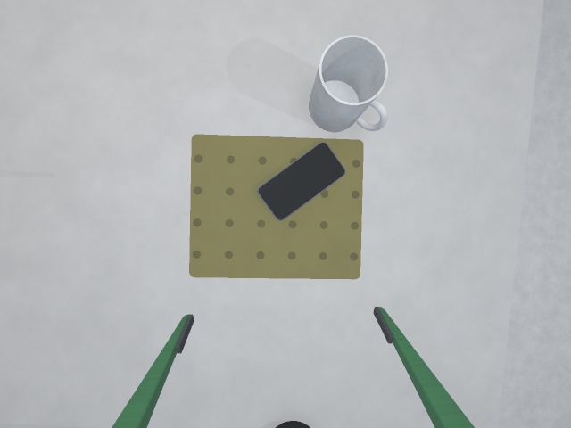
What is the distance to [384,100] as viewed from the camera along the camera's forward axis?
0.38 metres

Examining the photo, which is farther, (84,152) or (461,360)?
(461,360)

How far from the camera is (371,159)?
38.2 centimetres

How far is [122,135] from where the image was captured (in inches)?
14.42

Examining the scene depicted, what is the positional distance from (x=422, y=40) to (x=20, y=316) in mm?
827

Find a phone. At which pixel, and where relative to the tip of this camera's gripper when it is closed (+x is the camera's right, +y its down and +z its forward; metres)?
(301, 181), offset (0.027, -0.113, 0.242)

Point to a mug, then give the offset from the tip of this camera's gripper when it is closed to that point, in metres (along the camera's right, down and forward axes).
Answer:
[350, 82], offset (0.109, -0.278, 0.239)

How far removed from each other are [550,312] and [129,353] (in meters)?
1.82

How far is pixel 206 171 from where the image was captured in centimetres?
37.2

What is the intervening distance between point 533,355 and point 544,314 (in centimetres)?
21.9

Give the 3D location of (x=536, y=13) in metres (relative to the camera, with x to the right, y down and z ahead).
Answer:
(0.445, -0.355, 0.389)

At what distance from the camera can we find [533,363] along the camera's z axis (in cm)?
113.4

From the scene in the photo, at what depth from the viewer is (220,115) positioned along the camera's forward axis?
372 millimetres

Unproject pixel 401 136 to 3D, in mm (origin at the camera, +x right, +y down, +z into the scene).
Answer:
(202, -135, 383)

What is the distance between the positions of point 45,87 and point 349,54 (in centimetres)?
48.9

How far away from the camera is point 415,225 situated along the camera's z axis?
386 millimetres

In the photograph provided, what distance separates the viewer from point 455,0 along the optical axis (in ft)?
1.26
